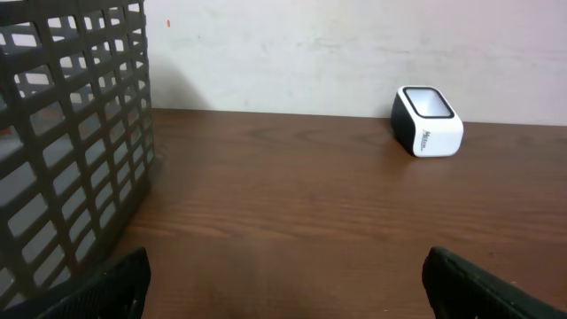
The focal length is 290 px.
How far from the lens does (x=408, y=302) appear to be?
26.7 cm

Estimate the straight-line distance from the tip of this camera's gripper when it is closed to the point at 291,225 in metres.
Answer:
0.254

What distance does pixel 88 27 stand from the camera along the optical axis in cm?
24.5

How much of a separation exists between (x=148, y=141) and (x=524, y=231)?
477mm

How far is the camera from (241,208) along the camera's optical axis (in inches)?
14.37

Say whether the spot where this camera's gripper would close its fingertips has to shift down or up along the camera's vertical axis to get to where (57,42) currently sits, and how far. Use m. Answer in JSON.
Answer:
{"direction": "up", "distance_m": 0.110}

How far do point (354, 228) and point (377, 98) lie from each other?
13.96 inches

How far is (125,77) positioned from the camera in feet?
0.916

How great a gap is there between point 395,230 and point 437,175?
0.164m

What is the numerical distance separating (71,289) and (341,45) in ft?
1.856

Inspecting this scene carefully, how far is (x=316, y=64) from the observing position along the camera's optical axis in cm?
56.6

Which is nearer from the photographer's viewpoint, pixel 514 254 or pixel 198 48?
pixel 514 254

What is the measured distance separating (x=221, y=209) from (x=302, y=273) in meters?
0.132

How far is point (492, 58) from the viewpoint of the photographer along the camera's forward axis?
0.563m

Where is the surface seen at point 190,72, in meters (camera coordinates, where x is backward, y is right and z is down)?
(-0.572, -0.188, -0.177)

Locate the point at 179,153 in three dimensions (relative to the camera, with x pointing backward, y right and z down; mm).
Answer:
(-467, -172, -12)

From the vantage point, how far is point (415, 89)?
0.521m

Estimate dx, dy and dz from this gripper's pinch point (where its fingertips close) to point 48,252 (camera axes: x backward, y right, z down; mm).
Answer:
(-96, -158, 28)

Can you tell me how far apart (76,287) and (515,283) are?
0.371 m

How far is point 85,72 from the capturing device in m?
0.217

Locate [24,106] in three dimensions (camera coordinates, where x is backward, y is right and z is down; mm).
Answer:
(-160, -147, -30)

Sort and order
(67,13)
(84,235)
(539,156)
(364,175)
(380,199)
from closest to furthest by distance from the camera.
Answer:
1. (67,13)
2. (84,235)
3. (380,199)
4. (364,175)
5. (539,156)

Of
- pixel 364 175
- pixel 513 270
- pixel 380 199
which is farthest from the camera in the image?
pixel 364 175

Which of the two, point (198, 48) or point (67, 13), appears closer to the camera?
point (67, 13)

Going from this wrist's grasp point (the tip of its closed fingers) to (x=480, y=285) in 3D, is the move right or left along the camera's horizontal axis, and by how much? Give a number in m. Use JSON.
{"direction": "right", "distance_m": 0.048}

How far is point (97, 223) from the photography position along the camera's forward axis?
250 mm
